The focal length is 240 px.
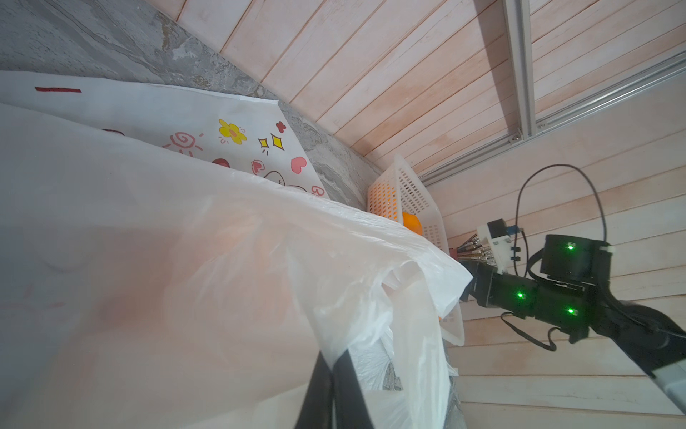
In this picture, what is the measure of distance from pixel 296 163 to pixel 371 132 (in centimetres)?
30.5

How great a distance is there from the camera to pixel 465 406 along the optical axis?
0.678 metres

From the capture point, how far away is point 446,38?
1.445ft

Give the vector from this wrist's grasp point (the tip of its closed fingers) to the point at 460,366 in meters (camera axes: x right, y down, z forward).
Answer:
(0.362, 0.351, 0.606)

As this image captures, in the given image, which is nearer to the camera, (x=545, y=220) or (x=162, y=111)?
(x=162, y=111)

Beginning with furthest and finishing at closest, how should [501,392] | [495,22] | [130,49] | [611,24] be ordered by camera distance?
[501,392] > [611,24] > [495,22] > [130,49]

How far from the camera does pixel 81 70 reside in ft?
0.734

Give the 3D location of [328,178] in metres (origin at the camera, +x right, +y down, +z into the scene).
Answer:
(-0.016, -0.077, 0.487)

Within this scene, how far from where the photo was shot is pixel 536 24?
1.458ft

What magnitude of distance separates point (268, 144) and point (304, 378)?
295 mm

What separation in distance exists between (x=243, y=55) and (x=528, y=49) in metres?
0.505

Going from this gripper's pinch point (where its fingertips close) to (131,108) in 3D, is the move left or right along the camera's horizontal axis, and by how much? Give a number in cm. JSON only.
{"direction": "left", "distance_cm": 20.6}

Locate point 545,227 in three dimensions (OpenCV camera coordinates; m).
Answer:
(0.558, 0.021, 0.641)

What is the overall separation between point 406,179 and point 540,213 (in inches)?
15.60

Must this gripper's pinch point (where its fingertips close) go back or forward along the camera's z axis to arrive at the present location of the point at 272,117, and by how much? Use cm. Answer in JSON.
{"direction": "forward", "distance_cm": 29.8}

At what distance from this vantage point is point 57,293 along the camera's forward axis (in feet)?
0.492

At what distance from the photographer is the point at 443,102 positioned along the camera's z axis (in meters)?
0.571

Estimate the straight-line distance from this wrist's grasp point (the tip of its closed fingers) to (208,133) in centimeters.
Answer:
29.7

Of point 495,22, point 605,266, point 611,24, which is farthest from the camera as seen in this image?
point 611,24

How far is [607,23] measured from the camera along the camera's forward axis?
0.458m

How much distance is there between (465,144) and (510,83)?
19.3cm

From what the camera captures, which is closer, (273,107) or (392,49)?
(273,107)

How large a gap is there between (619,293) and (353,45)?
30.20 inches

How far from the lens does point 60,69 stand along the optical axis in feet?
0.696

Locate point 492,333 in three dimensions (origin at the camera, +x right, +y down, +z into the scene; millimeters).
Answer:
(436, 298, 669)

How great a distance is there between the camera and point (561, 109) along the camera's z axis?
632mm

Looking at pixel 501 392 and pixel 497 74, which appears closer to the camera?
pixel 497 74
